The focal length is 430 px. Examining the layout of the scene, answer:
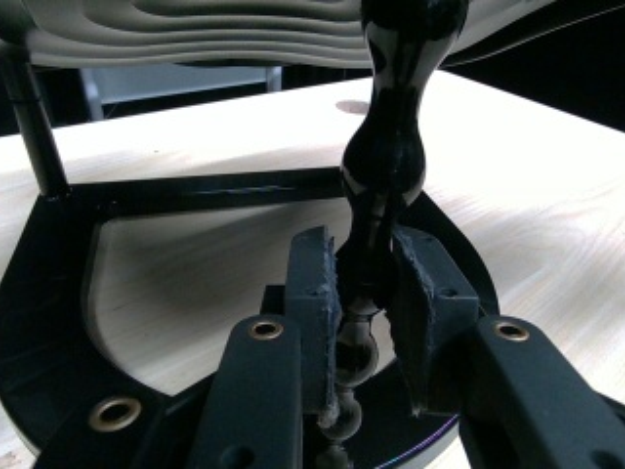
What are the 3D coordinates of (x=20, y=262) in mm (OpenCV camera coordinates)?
(-164, 16, 241)

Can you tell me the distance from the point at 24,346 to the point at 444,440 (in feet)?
0.618

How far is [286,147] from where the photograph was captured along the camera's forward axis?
1.315ft

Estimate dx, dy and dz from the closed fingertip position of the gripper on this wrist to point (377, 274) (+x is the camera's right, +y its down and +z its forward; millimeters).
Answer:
(1, 1, -21)

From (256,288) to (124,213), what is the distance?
0.119m

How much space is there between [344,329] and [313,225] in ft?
0.680

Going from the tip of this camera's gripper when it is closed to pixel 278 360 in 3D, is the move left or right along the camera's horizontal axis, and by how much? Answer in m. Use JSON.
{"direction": "left", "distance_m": 0.018}

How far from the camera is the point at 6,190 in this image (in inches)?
12.17

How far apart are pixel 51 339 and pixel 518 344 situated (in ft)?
0.676

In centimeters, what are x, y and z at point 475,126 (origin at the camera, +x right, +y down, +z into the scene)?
(18.7, -12.4, 48.0)

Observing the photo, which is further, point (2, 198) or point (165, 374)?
point (2, 198)

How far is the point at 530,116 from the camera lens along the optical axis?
1.707 ft

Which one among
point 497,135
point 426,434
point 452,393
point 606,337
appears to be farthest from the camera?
point 497,135

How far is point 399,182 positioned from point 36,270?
23.1cm

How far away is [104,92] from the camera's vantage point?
1.510m

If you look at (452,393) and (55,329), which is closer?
(452,393)

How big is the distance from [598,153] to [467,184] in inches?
7.47

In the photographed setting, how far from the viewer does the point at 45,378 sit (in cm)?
18.2

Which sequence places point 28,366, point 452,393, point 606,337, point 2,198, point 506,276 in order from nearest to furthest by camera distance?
1. point 452,393
2. point 28,366
3. point 606,337
4. point 506,276
5. point 2,198

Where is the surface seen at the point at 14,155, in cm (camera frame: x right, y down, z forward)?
(-24.3, -6.5, 35.0)

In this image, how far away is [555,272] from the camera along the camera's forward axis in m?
0.275

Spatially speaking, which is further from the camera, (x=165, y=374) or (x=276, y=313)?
(x=165, y=374)

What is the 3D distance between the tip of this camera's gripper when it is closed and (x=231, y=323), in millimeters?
131

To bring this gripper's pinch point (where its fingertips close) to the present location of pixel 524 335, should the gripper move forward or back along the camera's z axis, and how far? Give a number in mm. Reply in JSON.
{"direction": "back", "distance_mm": 44}

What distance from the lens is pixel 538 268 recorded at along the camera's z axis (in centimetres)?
27.8

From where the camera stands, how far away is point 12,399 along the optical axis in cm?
17.2

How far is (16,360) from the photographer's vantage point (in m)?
0.188
